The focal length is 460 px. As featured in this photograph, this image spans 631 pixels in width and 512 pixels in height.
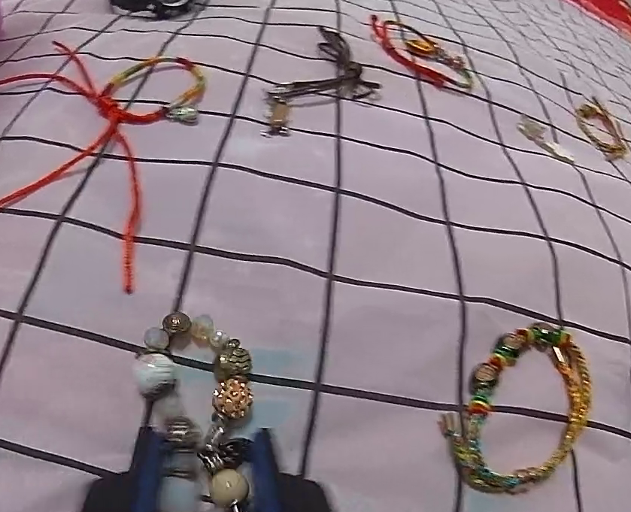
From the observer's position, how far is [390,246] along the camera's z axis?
164 mm

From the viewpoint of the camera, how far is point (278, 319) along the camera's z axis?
0.137 m

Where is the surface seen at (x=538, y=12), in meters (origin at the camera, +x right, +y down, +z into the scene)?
(0.312, -0.326, 0.499)

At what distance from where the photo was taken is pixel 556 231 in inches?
7.52

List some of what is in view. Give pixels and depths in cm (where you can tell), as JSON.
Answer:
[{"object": "pink checked bedspread", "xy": [357, 247], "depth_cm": 16.1}, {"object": "chunky beaded bracelet", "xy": [199, 398]}, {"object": "green-and-gold woven bracelet", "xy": [526, 413]}, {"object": "red cord bracelet", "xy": [114, 118]}]

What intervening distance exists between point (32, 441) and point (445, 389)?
0.120 meters

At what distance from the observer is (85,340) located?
0.385ft

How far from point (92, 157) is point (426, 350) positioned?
140 millimetres

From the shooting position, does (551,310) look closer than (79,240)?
No

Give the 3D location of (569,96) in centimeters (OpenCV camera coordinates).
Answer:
(20.5, -12.9, 30.9)

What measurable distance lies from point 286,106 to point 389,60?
0.094 meters

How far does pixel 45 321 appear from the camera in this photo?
0.117m

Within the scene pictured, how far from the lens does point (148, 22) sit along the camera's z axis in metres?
0.253

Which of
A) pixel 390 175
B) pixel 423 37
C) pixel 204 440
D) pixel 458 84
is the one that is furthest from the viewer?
pixel 423 37

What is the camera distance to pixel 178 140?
17.7cm

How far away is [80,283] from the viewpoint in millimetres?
128

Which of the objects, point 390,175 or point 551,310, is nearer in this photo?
point 551,310

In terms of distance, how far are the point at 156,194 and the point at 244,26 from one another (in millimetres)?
162
